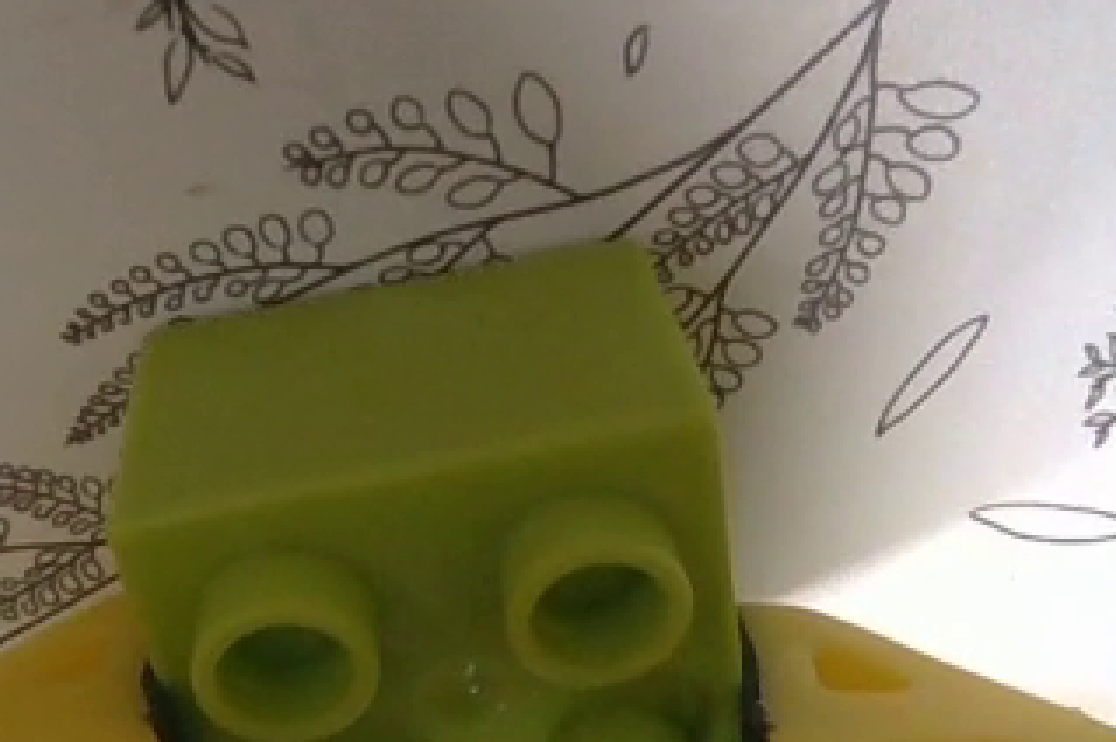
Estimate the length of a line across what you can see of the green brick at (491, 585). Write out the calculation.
Physical span: about 3.2 cm
Edges: (153, 652), (726, 539)
Span in the image = sqrt((726 - 153)^2 + (652 - 539)^2) = 584 px
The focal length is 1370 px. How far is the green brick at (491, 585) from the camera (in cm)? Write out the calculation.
Distance = focal length * physical span / span in the image = 1370 * 3.2 / 584 = 7.5 cm
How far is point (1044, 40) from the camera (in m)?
0.083
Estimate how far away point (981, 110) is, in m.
0.085
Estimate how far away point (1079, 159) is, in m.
0.087
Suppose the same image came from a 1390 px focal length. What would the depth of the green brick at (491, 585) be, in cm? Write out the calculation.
Distance = focal length * physical span / span in the image = 1390 * 3.2 / 584 = 7.6 cm
